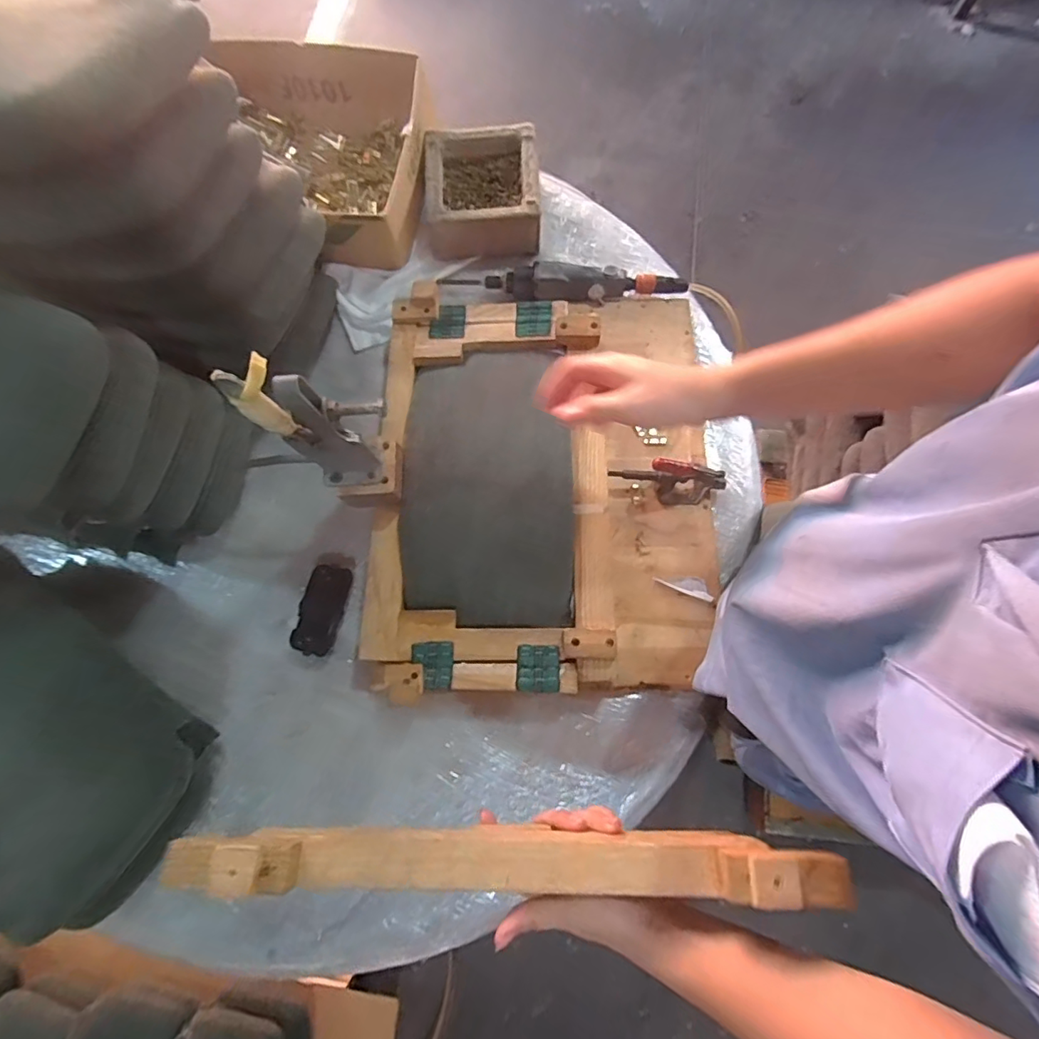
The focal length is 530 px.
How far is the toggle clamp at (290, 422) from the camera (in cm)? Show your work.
Edge pixels: (213, 385), (374, 449)
Real size parallel to the image plane ≈ 16.7 cm
Apparent size = √((374 − 213)² + (449 − 385)²) = 173 px
Distance from the camera = focal length × real size ÷ apparent size = 530 × 16.7 ÷ 173 = 51.2 cm
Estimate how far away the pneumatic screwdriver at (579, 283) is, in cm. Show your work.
Edge pixels: (438, 280), (690, 288)
Real size parallel to the image plane ≈ 35.7 cm
Apparent size = √((690 − 438)² + (288 − 280)²) = 252 px
Distance from the camera = focal length × real size ÷ apparent size = 530 × 35.7 ÷ 252 = 75.1 cm
